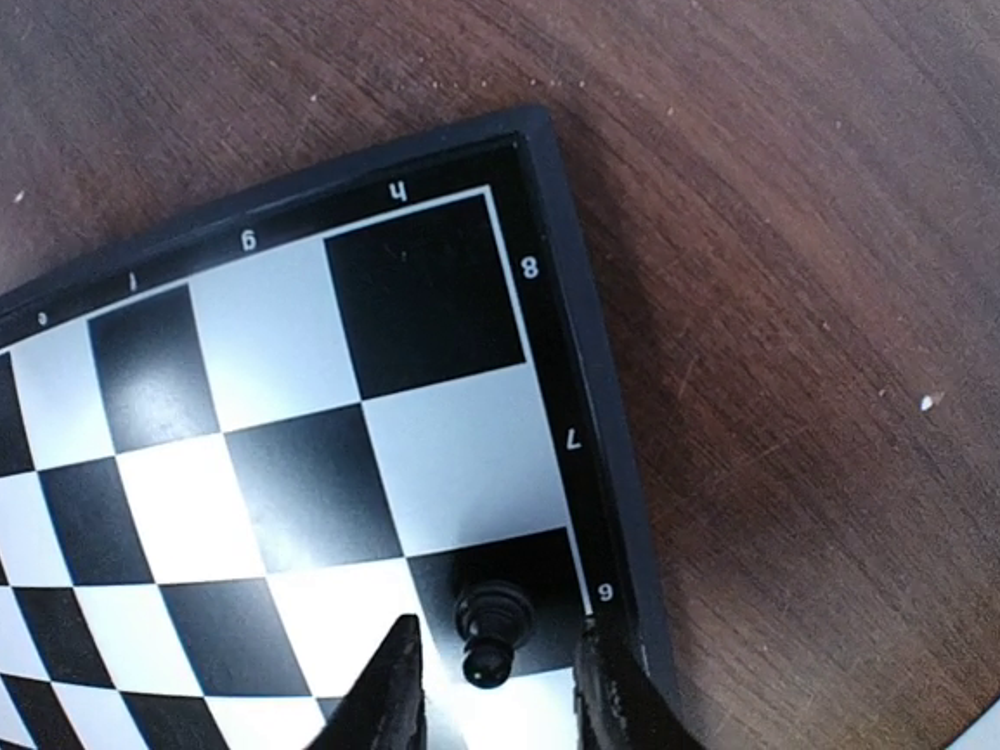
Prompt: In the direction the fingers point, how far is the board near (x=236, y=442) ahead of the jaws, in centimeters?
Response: 3

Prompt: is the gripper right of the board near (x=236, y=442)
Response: Yes.

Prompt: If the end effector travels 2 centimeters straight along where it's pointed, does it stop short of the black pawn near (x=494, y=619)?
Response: No.

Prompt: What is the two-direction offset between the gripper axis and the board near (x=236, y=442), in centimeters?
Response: 5 left / 2 up

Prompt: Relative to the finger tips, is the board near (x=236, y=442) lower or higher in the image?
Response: Higher.

